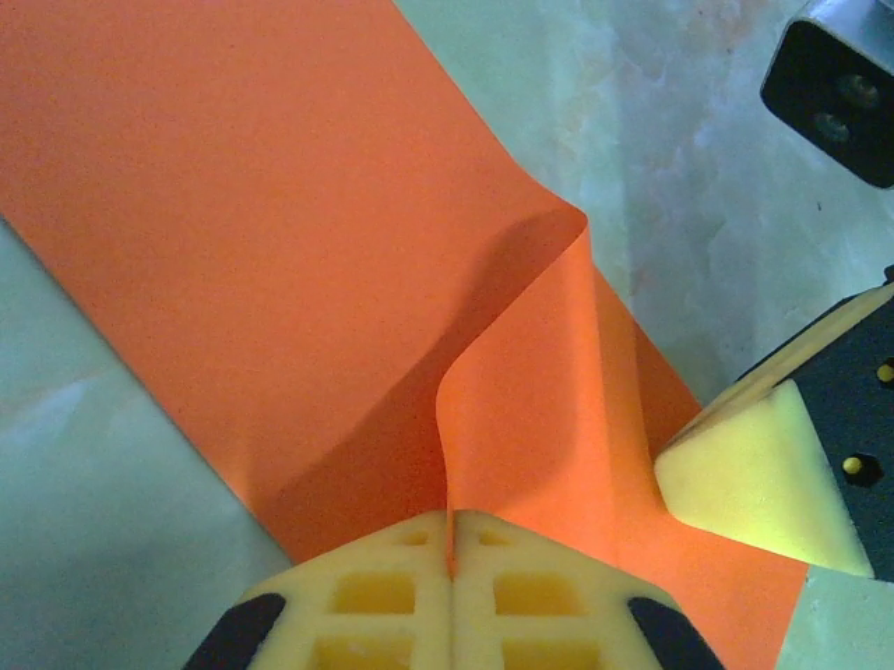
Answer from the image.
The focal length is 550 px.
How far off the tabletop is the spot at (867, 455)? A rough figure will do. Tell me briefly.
Its height is 4 cm.

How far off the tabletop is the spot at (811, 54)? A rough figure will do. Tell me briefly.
Its height is 5 cm.

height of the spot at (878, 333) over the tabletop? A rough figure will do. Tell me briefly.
It's 5 cm up.

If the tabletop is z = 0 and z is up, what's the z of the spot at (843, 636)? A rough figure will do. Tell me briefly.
It's 0 cm up.

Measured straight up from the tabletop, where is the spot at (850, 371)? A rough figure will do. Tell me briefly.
Its height is 5 cm.

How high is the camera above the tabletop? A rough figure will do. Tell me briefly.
It's 9 cm up.

